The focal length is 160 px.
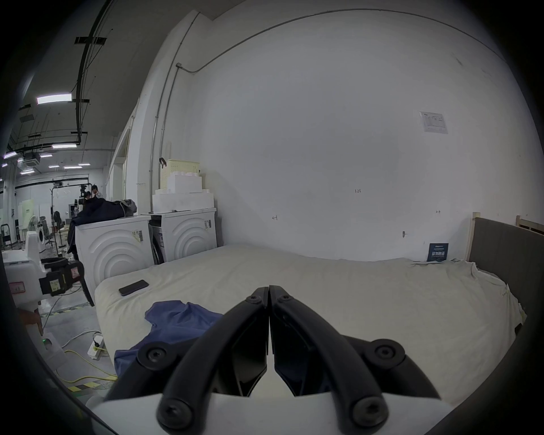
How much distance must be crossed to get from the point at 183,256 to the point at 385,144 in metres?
1.74

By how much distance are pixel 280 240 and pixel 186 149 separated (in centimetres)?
182.3

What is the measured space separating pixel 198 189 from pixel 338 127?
4.230ft

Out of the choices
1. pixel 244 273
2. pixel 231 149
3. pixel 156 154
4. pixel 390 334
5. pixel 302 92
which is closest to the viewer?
pixel 390 334

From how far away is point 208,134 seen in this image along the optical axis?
5.428ft

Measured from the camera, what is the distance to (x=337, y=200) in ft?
3.48

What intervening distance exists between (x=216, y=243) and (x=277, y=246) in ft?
2.06

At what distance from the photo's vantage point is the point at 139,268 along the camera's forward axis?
2.747ft

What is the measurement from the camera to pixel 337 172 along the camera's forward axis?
103.8 centimetres

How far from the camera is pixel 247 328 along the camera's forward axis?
0.07m

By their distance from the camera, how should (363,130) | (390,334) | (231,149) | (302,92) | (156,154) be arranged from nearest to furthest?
(390,334) < (363,130) < (302,92) < (231,149) < (156,154)

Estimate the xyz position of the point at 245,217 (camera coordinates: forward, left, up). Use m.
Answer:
(1.479, 0.249, 0.001)

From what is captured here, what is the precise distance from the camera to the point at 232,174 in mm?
1509

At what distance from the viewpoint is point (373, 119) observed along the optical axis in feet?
2.79

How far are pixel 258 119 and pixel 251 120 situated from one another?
76 mm

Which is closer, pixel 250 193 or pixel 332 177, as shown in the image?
pixel 332 177

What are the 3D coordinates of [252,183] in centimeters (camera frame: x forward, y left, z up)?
(140.2, 17.5, 30.5)

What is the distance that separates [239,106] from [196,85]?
4.236 feet

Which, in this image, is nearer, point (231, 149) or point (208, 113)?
point (231, 149)

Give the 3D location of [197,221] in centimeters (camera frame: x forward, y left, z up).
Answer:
(131.7, 65.8, -3.1)

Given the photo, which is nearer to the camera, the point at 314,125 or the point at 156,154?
the point at 314,125

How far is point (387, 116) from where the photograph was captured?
2.597 feet

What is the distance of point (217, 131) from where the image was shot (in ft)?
5.15
